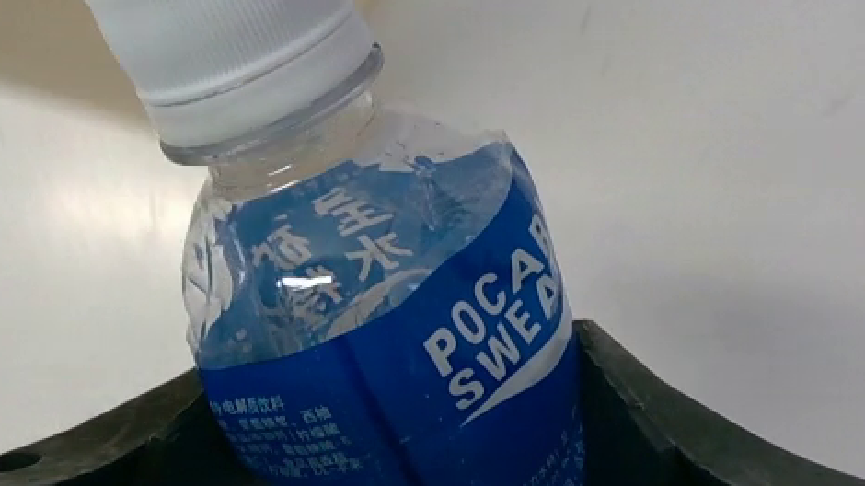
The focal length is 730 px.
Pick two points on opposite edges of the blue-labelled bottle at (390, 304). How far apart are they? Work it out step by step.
True size: about 5.4 cm
Opposite edges: (198, 363), (552, 255)
Size in the image = sqrt((552 - 198)^2 + (363 - 255)^2) = 370 px
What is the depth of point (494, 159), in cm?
11.4
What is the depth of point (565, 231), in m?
0.41
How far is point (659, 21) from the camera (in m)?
0.42
